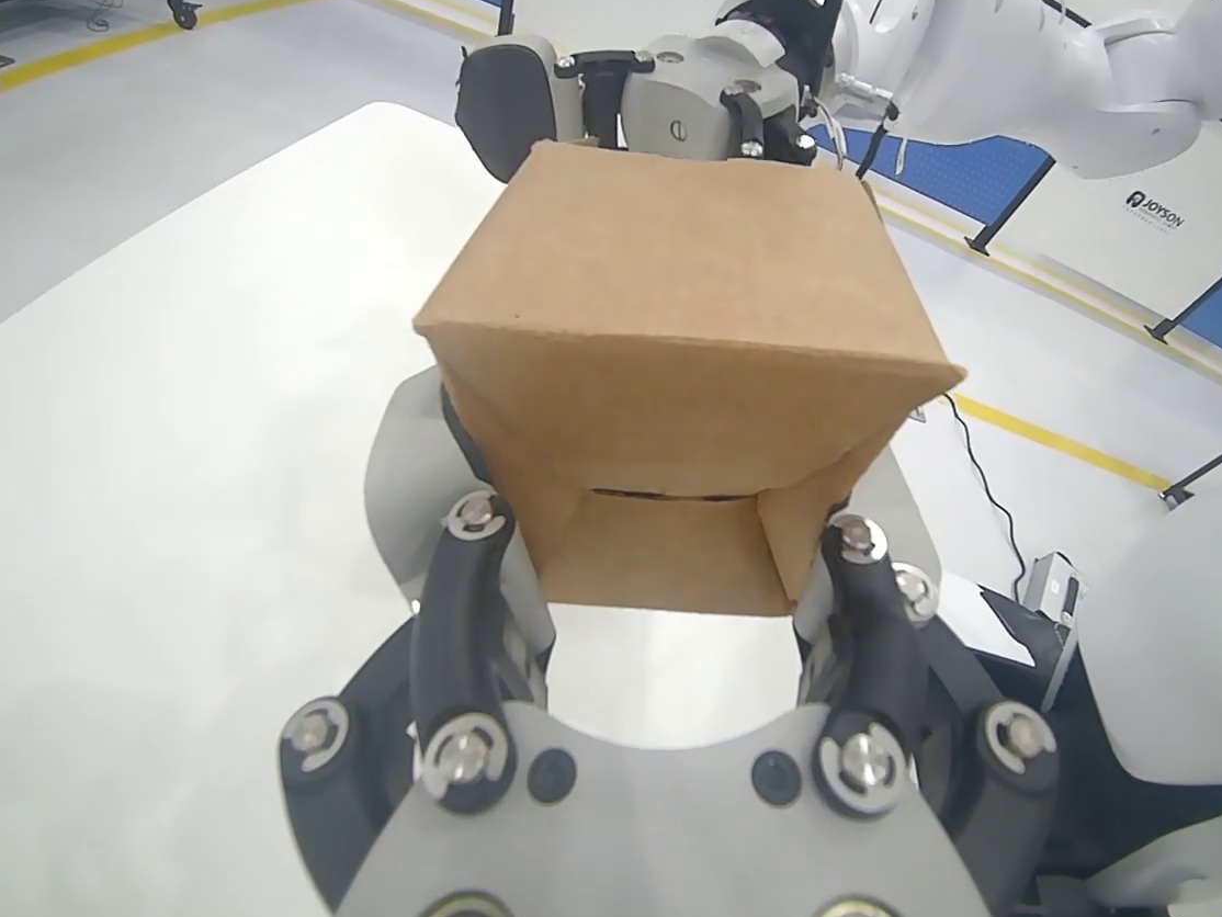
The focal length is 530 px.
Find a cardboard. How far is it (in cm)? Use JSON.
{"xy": [679, 359], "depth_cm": 7.4}
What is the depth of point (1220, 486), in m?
0.346
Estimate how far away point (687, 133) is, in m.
0.223
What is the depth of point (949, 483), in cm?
154.6
